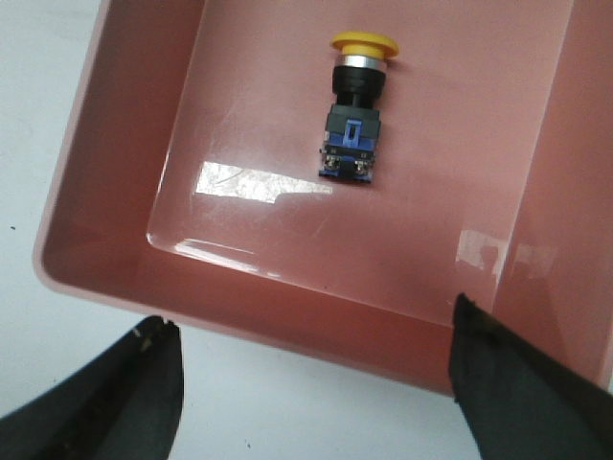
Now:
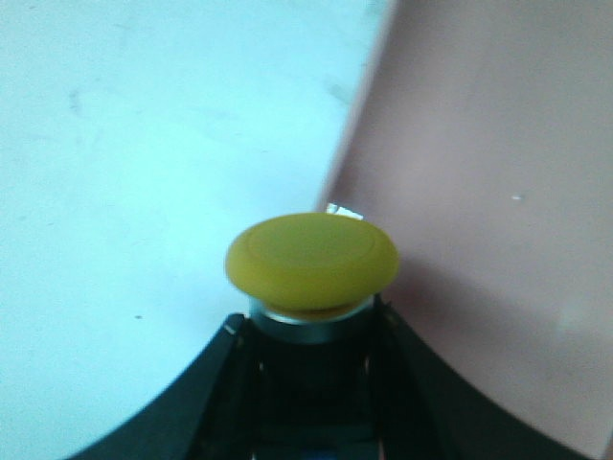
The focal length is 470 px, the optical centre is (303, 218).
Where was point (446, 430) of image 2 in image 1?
on the gripper
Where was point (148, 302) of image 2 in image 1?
[24, 208]
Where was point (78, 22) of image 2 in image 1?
out of view
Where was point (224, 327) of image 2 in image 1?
on the gripper
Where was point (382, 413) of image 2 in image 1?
on the gripper
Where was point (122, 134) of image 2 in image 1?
out of view
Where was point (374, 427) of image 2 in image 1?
on the gripper
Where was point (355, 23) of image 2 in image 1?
out of view
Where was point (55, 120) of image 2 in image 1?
out of view
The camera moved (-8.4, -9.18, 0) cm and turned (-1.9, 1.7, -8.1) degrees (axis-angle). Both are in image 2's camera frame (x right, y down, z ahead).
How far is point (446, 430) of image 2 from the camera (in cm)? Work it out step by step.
In image 1: it moves with the camera, so can't triangulate
Estimated depth ≈ 6.6 cm
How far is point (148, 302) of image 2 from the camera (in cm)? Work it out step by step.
In image 1: (24, 208)
Lens distortion: small
With the camera's turn undone = (24, 208) rotated by (1.9, -1.7, 8.1) degrees = (9, 151)
Parallax in y = 151 − 302 = -151 px
Pixels from centre = 151 − 218 = -67 px
Depth = (focal length × move down − pixels from centre × move ahead) ÷ parallax = (470 × (-9.18) − (-67) × 0) ÷ (-151) = (-4314.6 − 0) ÷ (-151) = -4314.6 ÷ (-151) = 28.6 cm
